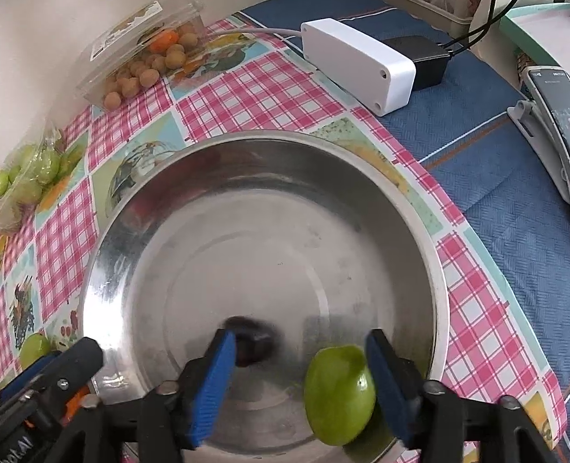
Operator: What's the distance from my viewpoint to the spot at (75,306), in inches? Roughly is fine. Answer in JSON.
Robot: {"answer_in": 8}
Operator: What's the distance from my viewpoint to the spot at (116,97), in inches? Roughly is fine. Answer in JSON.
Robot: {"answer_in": 11}
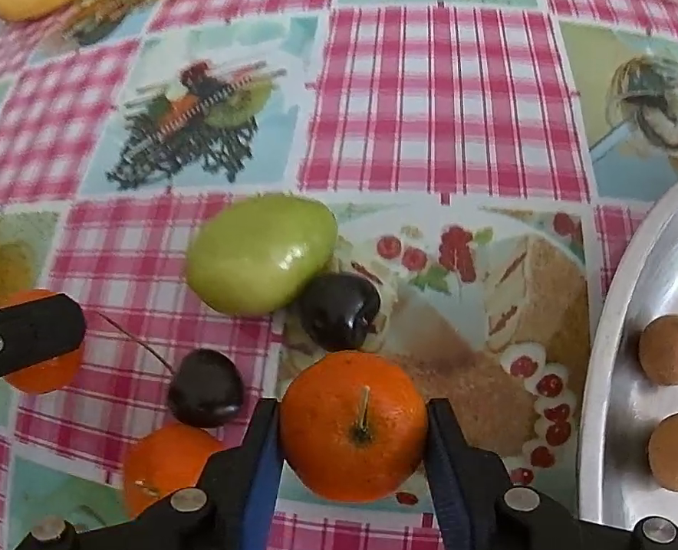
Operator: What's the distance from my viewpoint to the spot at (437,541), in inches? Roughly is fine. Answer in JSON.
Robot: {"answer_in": 5}
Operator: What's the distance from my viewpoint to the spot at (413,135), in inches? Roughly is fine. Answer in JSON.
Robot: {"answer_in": 8}
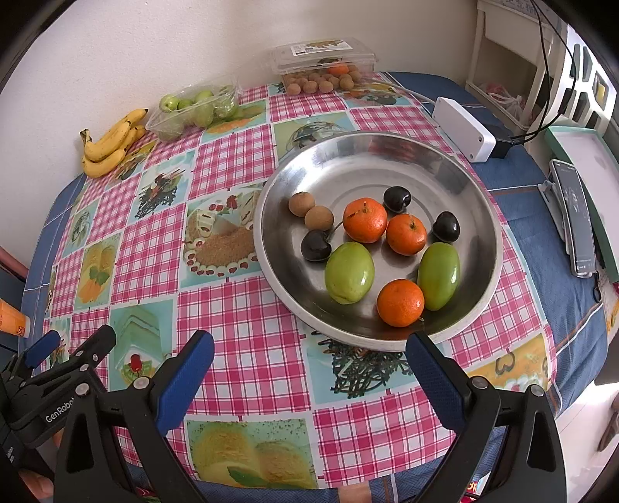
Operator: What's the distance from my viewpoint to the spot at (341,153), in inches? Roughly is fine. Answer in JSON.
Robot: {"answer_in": 10}
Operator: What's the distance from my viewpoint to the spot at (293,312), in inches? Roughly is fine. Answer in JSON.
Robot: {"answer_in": 7}
